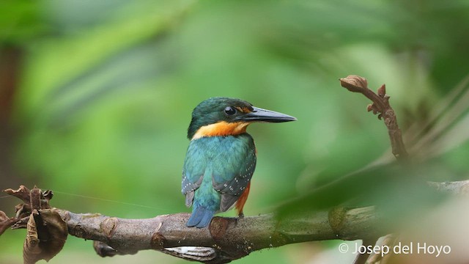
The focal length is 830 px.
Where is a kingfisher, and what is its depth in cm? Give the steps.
Position in the image: (221, 157)
Edge pixels: (199, 227), (239, 100)
Apparent size = sqrt((239 - 199)^2 + (227 - 100)^2) = 133 px
Physical size: about 7.4 cm
Depth = focal length * physical size / apparent size = 830 * 7.4 / 133 = 46.2 cm
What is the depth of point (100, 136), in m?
0.450
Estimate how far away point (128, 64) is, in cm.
47.8
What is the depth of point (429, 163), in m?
0.315
